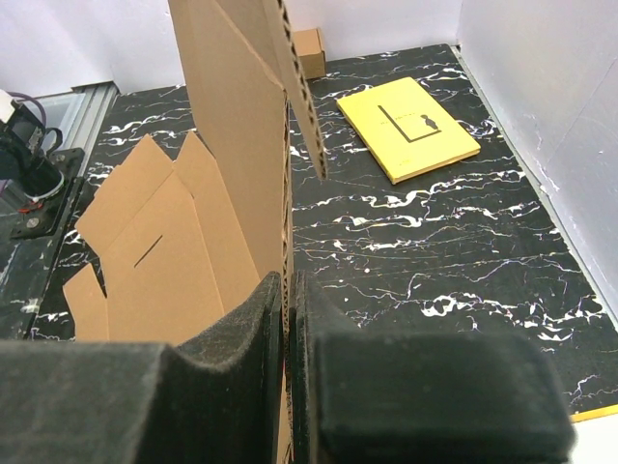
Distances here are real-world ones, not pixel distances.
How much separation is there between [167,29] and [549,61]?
670 mm

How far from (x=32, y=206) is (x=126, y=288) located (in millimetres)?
297

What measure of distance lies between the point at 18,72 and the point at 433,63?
0.85 meters

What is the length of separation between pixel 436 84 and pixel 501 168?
230 millimetres

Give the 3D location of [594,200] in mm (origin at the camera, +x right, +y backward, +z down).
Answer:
(347, -458, -43)

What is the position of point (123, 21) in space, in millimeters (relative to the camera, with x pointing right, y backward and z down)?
(-359, -723, -411)

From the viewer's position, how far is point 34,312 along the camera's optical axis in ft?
1.67

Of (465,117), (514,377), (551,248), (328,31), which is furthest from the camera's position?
(328,31)

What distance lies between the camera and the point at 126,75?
809 mm

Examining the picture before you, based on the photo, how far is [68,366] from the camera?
0.106 ft

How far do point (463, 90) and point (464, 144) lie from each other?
0.531ft

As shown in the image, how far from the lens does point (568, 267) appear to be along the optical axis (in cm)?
46.1

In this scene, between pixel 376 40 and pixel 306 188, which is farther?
pixel 376 40

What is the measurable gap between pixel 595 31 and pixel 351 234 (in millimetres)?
369

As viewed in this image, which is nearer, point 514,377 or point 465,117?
point 514,377

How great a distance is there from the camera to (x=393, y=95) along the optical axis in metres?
0.67

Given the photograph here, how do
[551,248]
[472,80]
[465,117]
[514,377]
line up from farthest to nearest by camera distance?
[472,80]
[465,117]
[551,248]
[514,377]

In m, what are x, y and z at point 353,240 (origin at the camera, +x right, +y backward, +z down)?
(0.060, -0.518, 0.006)

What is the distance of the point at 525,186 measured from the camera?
1.772ft

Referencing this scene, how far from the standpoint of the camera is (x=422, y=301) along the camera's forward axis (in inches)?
17.97

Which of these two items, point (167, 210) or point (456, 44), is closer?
point (167, 210)

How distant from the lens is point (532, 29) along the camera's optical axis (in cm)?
53.8

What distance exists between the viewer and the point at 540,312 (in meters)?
0.43
